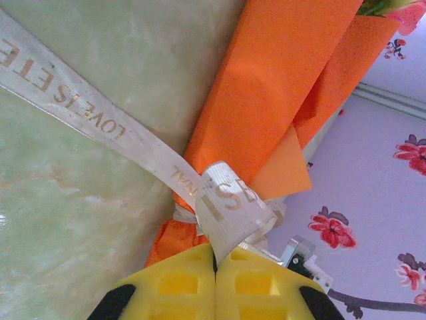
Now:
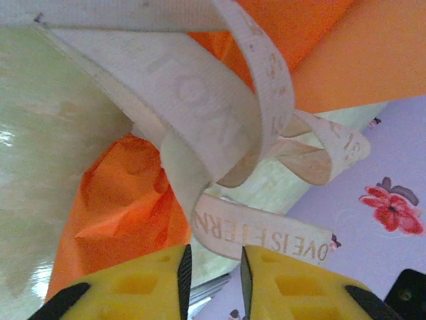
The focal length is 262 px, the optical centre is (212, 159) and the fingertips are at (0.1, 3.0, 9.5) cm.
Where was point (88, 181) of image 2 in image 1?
[157, 245]
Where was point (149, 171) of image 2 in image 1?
[188, 237]
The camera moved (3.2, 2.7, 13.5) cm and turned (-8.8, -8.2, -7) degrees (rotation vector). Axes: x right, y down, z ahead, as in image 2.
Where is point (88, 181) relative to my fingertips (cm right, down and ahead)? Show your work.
Same point in image 1: (157, 245)
Lens distortion: small
Corrected for the turn = (157, 245) rotated by (8.8, 8.2, 7) degrees = (189, 196)
Parallax in x = 189 - 88 = 101 px
Pixels from centre = 189 - 212 = -23 px
Depth = (focal length * move right - pixels from centre * move ahead) / parallax = (262 * 3.2 - (-23) * 13.5) / 101 = (838.4 - (-310.5)) / 101 = 1148.9 / 101 = 11.4 cm
Right of the camera = (x - centre x) * depth / focal length = (88 - 212) * 11.4 / 262 = -5.4 cm
Down from the camera = (y - centre y) * depth / focal length = (181 - 159) * 11.4 / 262 = 1.0 cm
From the fingertips = (right, down, depth) - fingertips = (-5.4, 1.0, 11.4) - (0.1, 3.0, 9.5) = (-5.5, -2.0, 1.9) cm
Between the fingers? no
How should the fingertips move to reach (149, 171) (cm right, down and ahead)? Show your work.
Same point in image 1: (188, 237)
Lens distortion: small
Corrected for the turn = (188, 237) rotated by (8.8, 8.2, 7) degrees = (219, 193)
Parallax in x = 219 - 149 = 70 px
Pixels from centre = 219 - 212 = 7 px
Depth = (focal length * move right - pixels from centre * move ahead) / parallax = (262 * 3.2 - 7 * 13.5) / 70 = (838.4 - 94.5) / 70 = 743.9 / 70 = 10.6 cm
Right of the camera = (x - centre x) * depth / focal length = (149 - 212) * 10.6 / 262 = -2.5 cm
Down from the camera = (y - centre y) * depth / focal length = (171 - 159) * 10.6 / 262 = 0.5 cm
From the fingertips = (right, down, depth) - fingertips = (-2.5, 0.5, 10.6) - (0.1, 3.0, 9.5) = (-2.6, -2.5, 1.1) cm
Between the fingers? no
